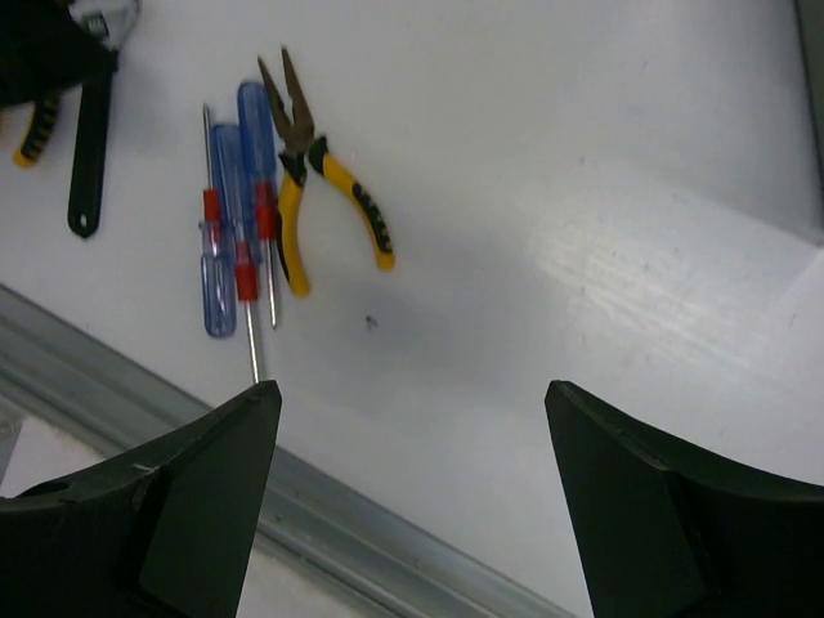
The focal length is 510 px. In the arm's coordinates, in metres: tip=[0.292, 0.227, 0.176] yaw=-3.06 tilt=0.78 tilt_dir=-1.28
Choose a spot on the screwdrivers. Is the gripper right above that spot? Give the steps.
Screwdrivers: at (238, 243)
Going straight down, the gripper lands at: (471, 325)
Gap right in the image ≈ -0.153 m
Gap up in the image ≈ 0.055 m
Image right, in the arm's axes = (cos(yaw), sin(yaw)) = (cos(-3.06), sin(-3.06)) = (-0.997, -0.082)
Image up, in the arm's axes = (-sin(yaw), cos(yaw)) = (0.082, -0.997)
Move = gap right × image right + gap up × image up = -0.153 × (-0.997, -0.082) + 0.055 × (0.082, -0.997) = (0.157, -0.042) m
Goal = tip + move = (0.292, 0.227) + (0.157, -0.042) = (0.449, 0.185) m
Distance to move = √(0.157² + (-0.042)²) = 0.163 m
Lined up (within 0.02 m)? 0.163 ≥ 0.02, so no
